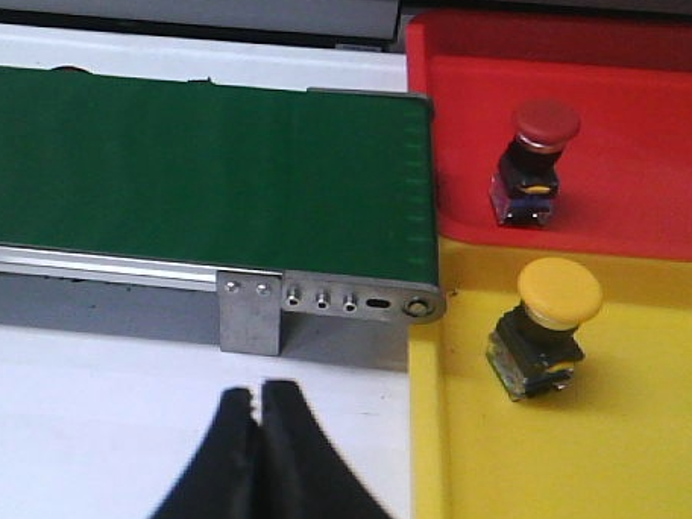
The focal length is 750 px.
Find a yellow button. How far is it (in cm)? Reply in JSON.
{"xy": [559, 290], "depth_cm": 34.9}
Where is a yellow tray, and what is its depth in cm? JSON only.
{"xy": [586, 500], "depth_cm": 35.9}
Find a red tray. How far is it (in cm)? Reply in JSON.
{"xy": [650, 173], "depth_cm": 51.4}
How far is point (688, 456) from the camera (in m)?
0.374
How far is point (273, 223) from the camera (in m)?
0.390
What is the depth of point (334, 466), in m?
0.087
